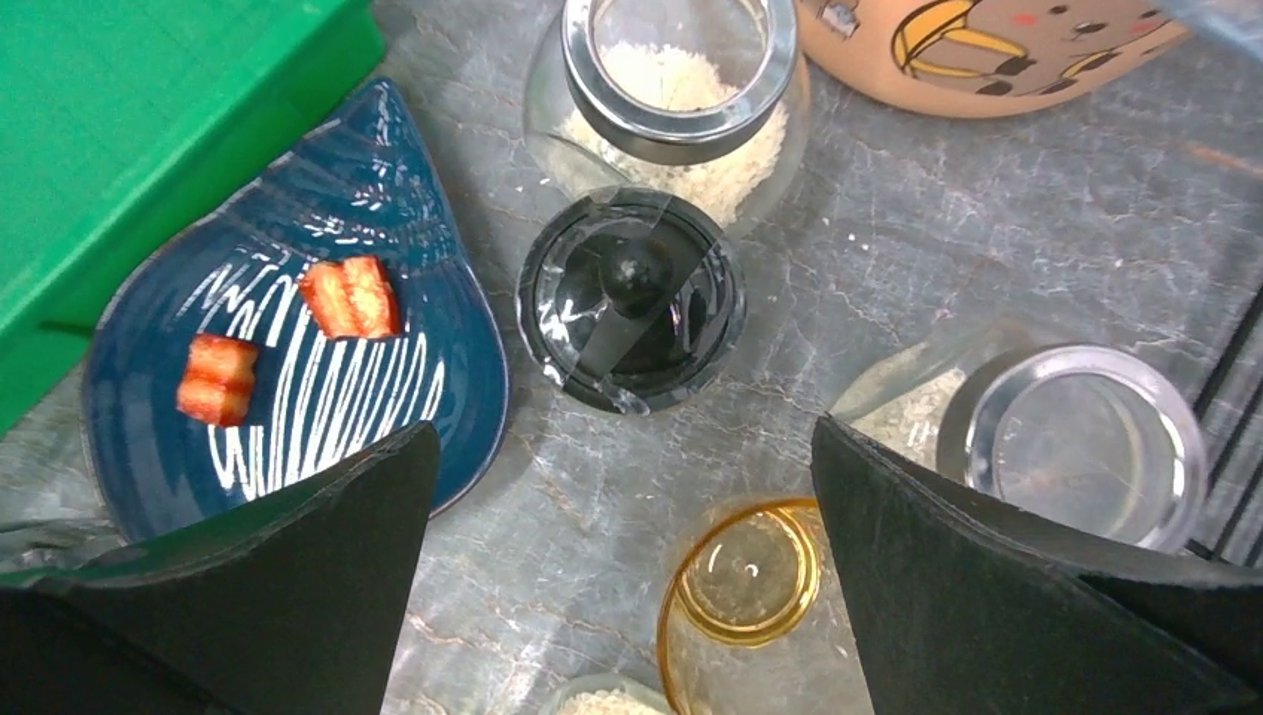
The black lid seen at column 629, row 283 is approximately 6 centimetres in width.
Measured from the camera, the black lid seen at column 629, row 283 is 14 centimetres away.
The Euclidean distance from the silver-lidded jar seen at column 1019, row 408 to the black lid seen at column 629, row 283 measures 12 centimetres.
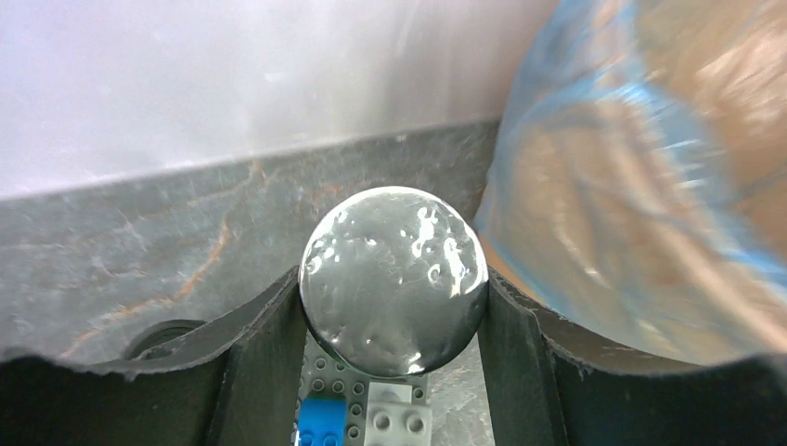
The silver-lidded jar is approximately 6 centimetres in width.
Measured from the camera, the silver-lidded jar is 11 centimetres away.
